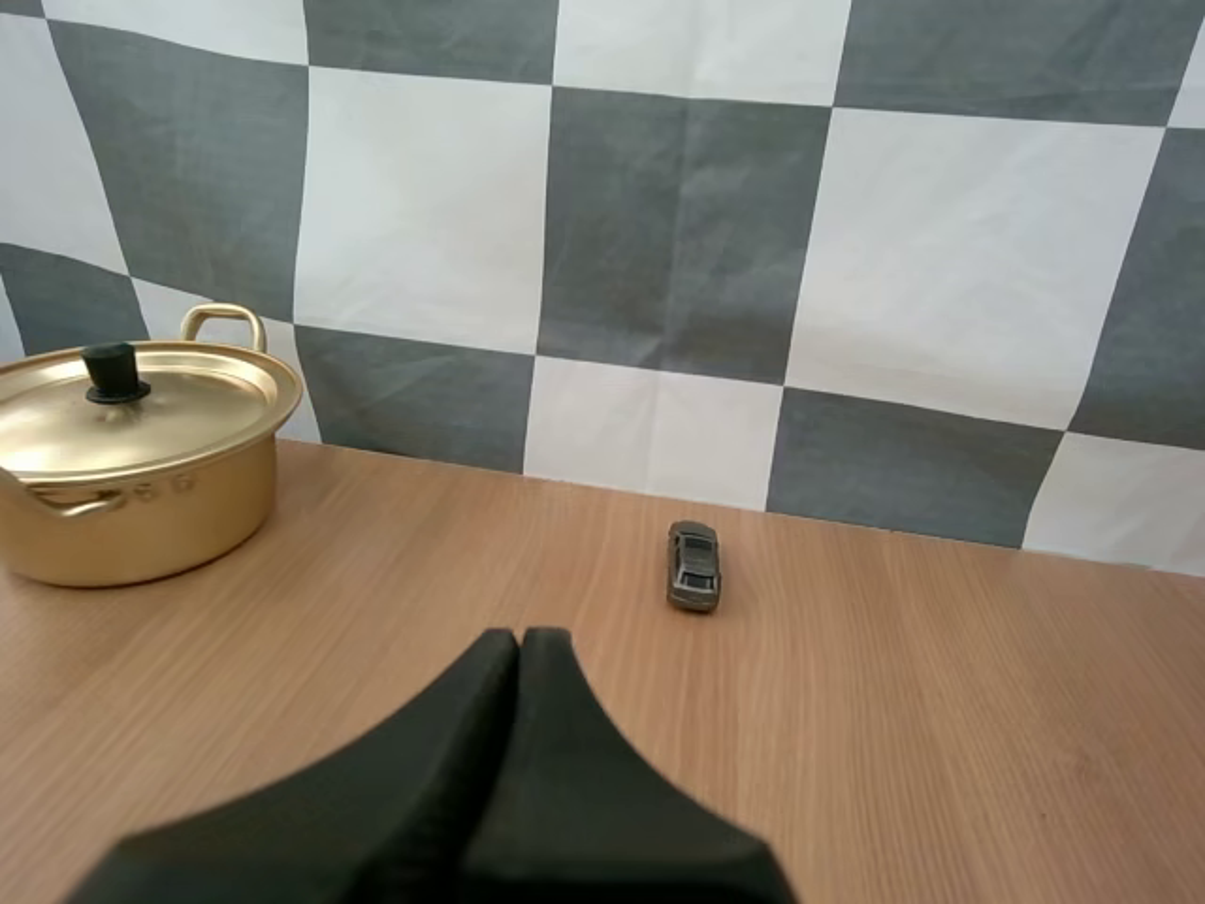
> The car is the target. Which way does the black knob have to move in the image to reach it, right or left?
right
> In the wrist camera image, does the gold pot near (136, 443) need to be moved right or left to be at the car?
right
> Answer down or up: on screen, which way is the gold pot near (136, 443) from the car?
up
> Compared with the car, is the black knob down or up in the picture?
up
